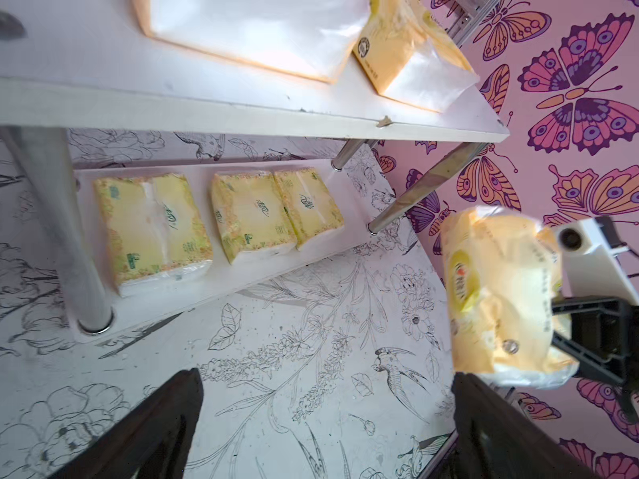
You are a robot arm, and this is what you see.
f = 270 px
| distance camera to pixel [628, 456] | 51 centimetres |
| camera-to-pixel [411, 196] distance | 48 centimetres |
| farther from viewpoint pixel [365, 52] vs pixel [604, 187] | pixel [604, 187] |
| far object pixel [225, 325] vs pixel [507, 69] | pixel [507, 69] |
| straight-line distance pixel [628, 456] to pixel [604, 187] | 50 centimetres |
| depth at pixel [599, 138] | 48 centimetres |
